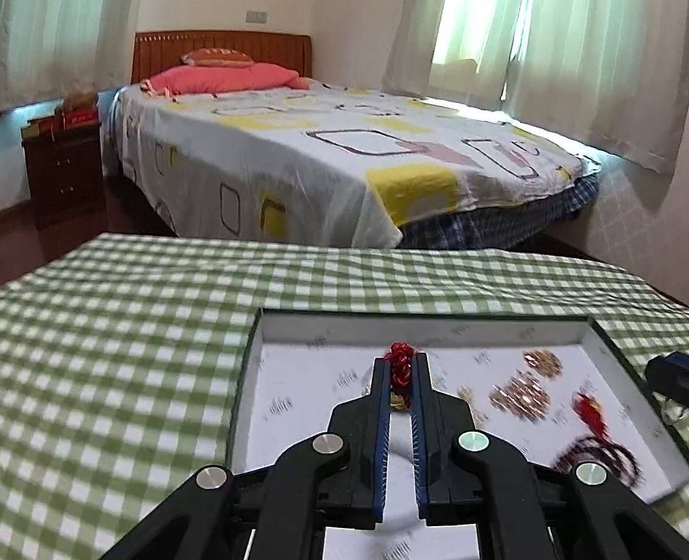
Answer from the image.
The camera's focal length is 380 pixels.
Q1. So how far away from us is the green checked cloth at pixel column 87, row 355 in this picture? A rough figure will do.
A1. Roughly 0.28 meters from the viewpoint.

Q2. depth check: the wooden headboard at pixel column 222, row 39 beyond the bed at pixel column 334, row 151?
A2. Yes.

Q3. quick check: point column 654, row 67 or the pink pillow at pixel column 224, row 78 closer to cam?
A3. Looks like point column 654, row 67.

Q4. Estimate depth: point column 681, row 346. A rough figure will do.
A4. Roughly 0.34 meters.

Q5. Out of point column 146, row 343 and point column 134, row 185, which is closer in?
A5. It's point column 146, row 343.

Q6. Which one is farther, camera-wise: point column 149, row 52 or point column 205, row 354?
A6. I'd go with point column 149, row 52.

